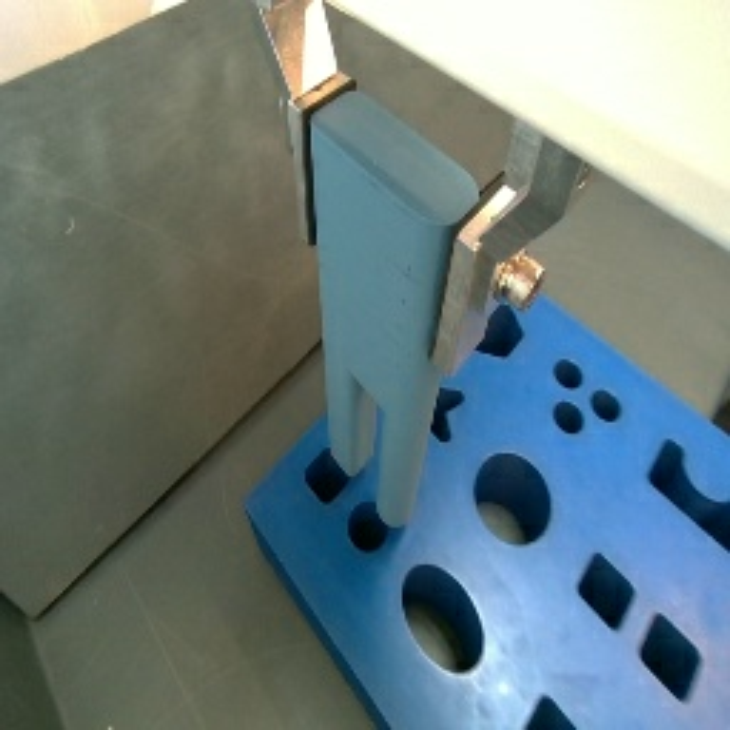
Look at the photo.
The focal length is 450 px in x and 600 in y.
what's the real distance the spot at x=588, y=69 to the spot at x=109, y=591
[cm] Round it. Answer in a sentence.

Taking depth into account, the spot at x=588, y=69 and the spot at x=109, y=591 are 32 cm apart.

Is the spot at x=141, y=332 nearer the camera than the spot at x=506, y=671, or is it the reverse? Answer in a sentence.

Of the spot at x=506, y=671 and the spot at x=141, y=332, the one nearer the lens is the spot at x=506, y=671.

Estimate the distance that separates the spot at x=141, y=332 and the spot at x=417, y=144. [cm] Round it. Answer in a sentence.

From the spot at x=141, y=332 to the spot at x=417, y=144 it is 23 cm.

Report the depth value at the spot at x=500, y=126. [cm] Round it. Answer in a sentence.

In camera coordinates, the spot at x=500, y=126 has a depth of 49 cm.

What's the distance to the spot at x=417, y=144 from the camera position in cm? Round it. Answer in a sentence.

From where the picture was taken, the spot at x=417, y=144 is about 13 cm away.

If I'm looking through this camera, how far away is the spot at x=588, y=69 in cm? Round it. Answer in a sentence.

Relative to the camera, the spot at x=588, y=69 sits at a depth of 7 cm.

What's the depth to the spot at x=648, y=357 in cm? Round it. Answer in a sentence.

Measured from the camera, the spot at x=648, y=357 is 37 cm away.

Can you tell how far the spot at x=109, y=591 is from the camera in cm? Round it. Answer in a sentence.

The spot at x=109, y=591 has a depth from the camera of 28 cm.

